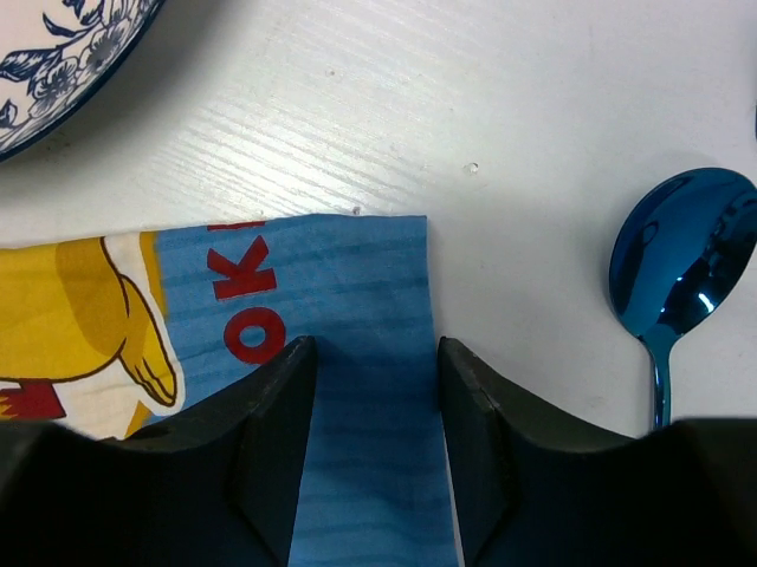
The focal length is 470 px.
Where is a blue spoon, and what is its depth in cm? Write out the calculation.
Location: (684, 245)
Endpoints: (611, 259), (713, 309)
Size in the image = sqrt((713 - 611)^2 + (309 - 259)^2) = 114 px
Physical size: about 3.2 cm
Distance from the camera = focal length * physical size / size in the image = 470 * 3.2 / 114 = 13.2 cm
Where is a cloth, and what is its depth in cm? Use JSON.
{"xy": [127, 327], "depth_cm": 15.4}
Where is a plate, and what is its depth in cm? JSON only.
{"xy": [62, 46], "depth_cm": 13.7}
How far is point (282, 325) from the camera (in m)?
0.149
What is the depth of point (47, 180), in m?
0.152
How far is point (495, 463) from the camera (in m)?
0.074
